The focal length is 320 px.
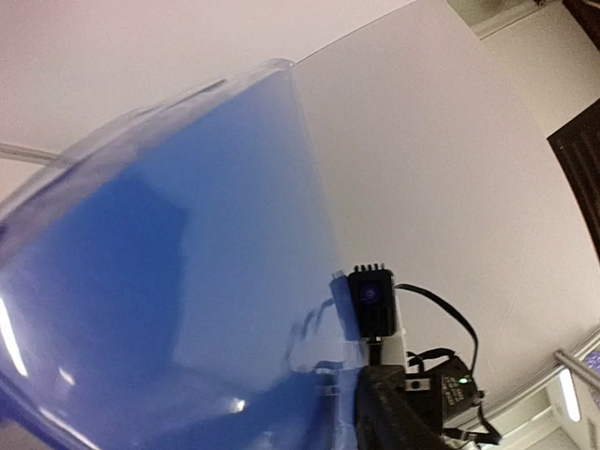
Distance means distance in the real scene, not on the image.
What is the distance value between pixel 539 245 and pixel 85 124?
105.6cm

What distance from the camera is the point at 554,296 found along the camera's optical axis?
2.006 ft

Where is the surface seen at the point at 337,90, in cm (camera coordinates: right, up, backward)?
(11.3, 31.7, -74.0)

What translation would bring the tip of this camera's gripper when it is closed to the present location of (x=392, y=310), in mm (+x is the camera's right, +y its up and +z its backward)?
(74, -16, -129)

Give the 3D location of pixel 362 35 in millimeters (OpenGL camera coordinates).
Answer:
(183, 479, -725)

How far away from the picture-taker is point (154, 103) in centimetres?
60.4

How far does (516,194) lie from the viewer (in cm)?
64.2

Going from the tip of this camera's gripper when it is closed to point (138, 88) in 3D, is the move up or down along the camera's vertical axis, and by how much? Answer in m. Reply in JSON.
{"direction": "up", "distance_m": 0.304}

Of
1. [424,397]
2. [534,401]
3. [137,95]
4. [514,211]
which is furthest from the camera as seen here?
[534,401]

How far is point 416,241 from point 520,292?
31.2cm

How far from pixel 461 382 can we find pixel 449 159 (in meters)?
0.58

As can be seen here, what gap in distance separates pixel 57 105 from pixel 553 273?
1.14 m

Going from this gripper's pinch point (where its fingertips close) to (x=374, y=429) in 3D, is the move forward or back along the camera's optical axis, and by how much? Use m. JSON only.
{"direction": "back", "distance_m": 0.031}

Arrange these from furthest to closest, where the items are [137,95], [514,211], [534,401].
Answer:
[534,401]
[514,211]
[137,95]

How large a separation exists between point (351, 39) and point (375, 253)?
0.55 meters

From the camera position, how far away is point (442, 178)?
68.6 centimetres

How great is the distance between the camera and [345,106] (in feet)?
2.42

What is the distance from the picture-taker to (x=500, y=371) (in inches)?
25.31

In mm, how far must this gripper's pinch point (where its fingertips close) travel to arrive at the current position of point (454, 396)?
222

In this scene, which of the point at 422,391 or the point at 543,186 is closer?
the point at 422,391

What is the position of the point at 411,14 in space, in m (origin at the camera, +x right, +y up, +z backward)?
(0.319, 0.548, -0.695)

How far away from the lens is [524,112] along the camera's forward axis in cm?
63.2

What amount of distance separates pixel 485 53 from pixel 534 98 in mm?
522

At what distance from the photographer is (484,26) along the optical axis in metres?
0.95

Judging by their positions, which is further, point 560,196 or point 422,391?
point 560,196

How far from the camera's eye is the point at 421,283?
696 millimetres

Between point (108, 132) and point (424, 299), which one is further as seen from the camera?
point (424, 299)
